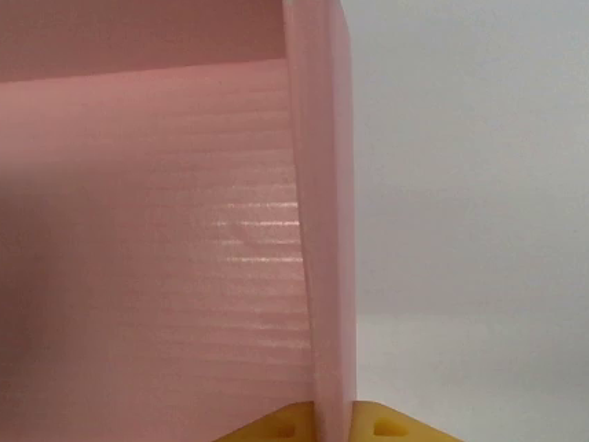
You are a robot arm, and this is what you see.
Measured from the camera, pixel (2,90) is 16.4cm away.
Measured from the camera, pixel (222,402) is 14.9cm away.
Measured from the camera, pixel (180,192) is 14.8cm away.
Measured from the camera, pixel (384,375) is 22.5cm away.
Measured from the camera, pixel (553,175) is 24.4cm away.
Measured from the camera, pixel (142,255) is 15.3cm away.
